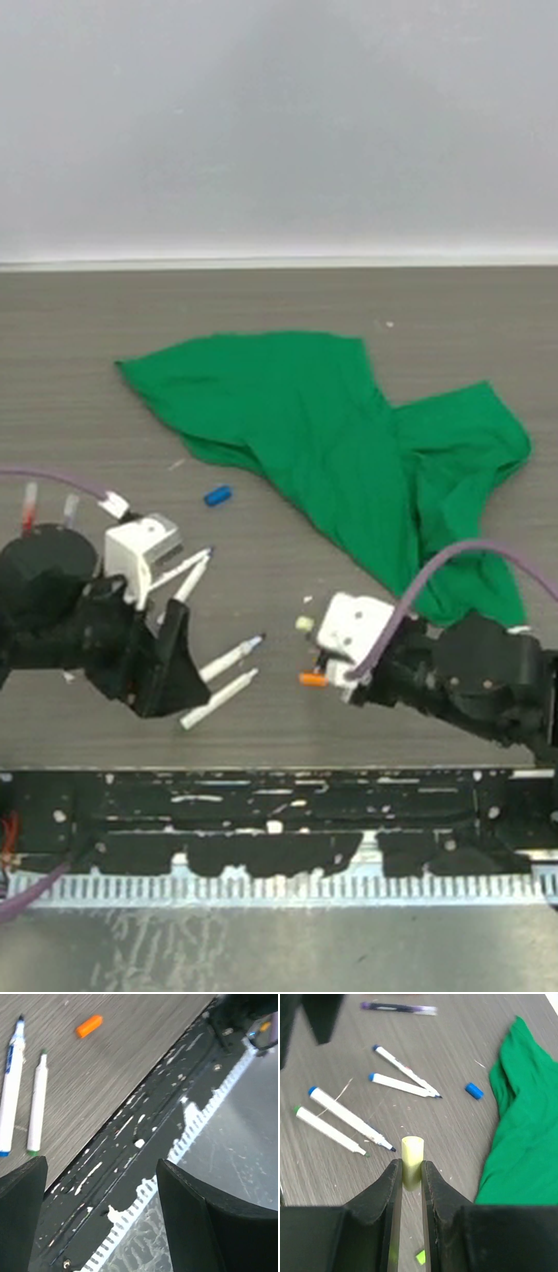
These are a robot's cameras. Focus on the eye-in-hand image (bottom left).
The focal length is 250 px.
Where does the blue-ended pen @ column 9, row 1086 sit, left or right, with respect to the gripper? I'm going with left.
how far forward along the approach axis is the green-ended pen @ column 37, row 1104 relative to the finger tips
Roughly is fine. Roughly 11 cm.
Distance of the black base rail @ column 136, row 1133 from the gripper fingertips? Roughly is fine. Looks like 19 cm.
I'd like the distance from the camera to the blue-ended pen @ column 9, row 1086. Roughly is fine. Approximately 24 cm.
